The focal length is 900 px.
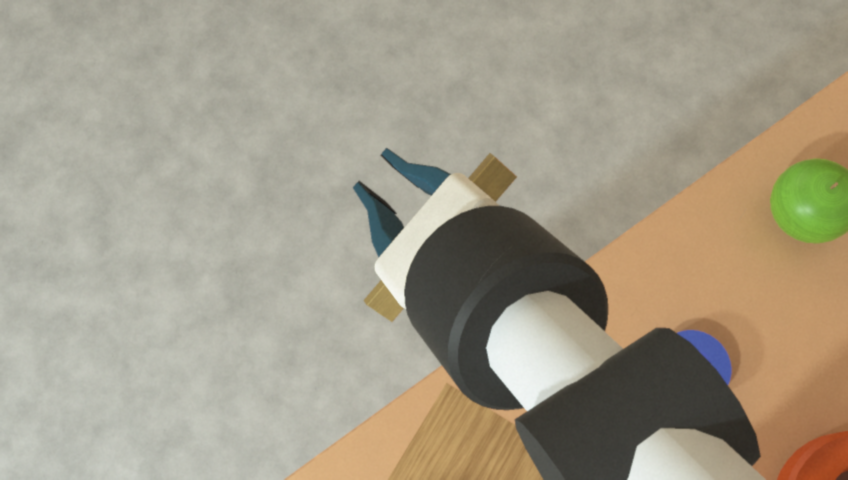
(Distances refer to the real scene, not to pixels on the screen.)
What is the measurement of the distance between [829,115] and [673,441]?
2.266 ft

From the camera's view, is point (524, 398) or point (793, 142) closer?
point (524, 398)

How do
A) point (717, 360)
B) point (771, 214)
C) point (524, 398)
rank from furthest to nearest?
point (771, 214), point (717, 360), point (524, 398)

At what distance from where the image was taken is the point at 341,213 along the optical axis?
1.743m

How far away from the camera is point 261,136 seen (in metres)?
1.792

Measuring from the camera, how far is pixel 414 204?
174.5 centimetres

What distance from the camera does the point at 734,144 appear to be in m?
1.766

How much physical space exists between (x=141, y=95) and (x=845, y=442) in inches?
58.85

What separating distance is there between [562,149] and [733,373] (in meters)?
1.023

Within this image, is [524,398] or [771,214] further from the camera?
[771,214]

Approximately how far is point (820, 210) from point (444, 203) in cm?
48.4

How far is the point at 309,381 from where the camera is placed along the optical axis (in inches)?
65.05

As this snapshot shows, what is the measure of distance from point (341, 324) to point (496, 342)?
135.4 centimetres

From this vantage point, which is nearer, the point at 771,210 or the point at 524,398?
the point at 524,398

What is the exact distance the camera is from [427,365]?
165.6cm

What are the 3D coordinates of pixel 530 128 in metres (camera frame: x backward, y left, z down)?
(-1.785, -0.212, -0.222)

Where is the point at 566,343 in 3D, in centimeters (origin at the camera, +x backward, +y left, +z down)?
(-31.9, -5.1, 3.7)

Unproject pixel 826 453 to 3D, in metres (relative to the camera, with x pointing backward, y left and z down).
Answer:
(-0.737, -0.330, 0.175)

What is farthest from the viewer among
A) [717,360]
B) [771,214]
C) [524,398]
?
[771,214]

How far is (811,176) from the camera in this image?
2.534ft

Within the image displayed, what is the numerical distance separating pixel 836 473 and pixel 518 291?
1.701 feet

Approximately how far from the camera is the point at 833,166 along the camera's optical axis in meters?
0.777

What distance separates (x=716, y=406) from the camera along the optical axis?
0.907 ft
